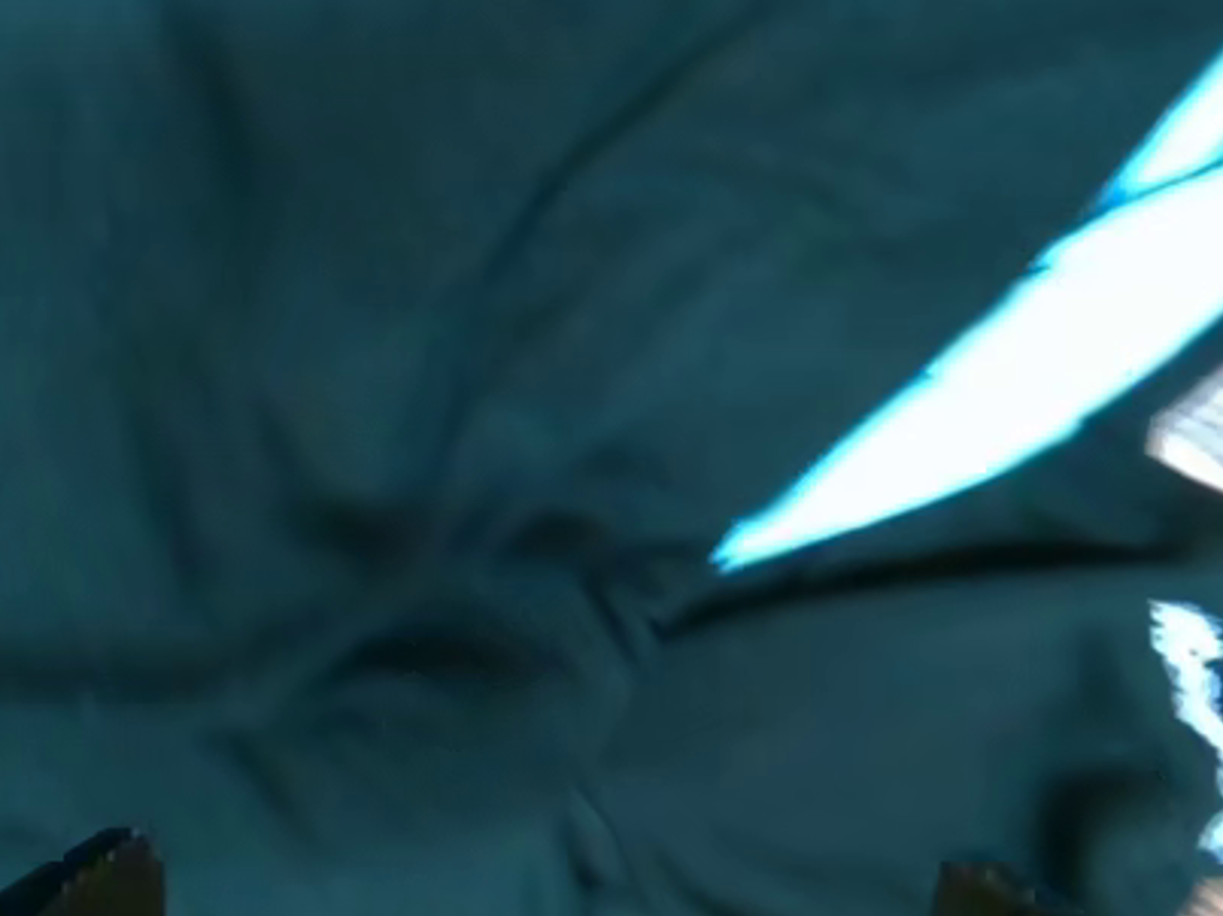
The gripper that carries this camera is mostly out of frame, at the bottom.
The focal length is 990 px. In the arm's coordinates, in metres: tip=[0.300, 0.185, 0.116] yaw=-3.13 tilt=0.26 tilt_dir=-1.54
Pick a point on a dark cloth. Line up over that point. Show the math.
Dark cloth: at (241, 347)
Where the gripper would land: (551, 598)
Offset right in the picture ≈ -0.057 m
Offset up in the picture ≈ 0.049 m
Picture right, in the arm's axes = (cos(yaw), sin(yaw)) = (cos(-3.13), sin(-3.13)) = (-1.000, -0.012)
Picture up, in the arm's axes = (-sin(yaw), cos(yaw)) = (0.012, -1.000)
Move = offset right × picture right + offset up × picture up = -0.057 × (-1.000, -0.012) + 0.049 × (0.012, -1.000) = (0.058, -0.048) m
Goal = tip + move = (0.300, 0.185) + (0.058, -0.048) = (0.358, 0.137) m
Length of the move = √(0.058² + (-0.048)²) = 0.075 m
Already lined up (within 0.02 m)? 0.075 ≥ 0.02, so no
